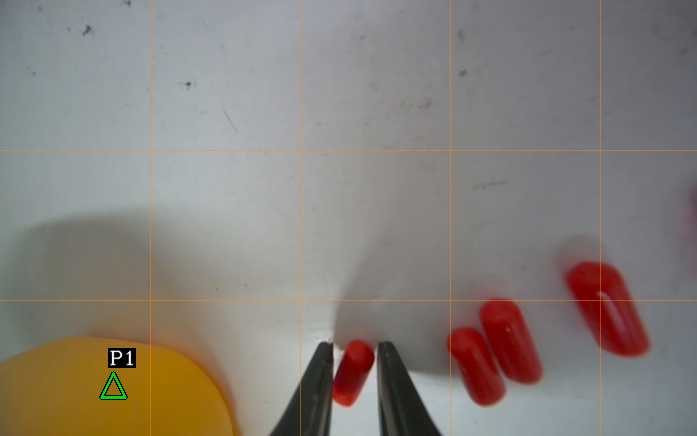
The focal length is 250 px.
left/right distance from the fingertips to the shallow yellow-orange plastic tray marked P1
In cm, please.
left by 8.8
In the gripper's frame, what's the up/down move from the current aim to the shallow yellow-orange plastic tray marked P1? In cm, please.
down by 0.5
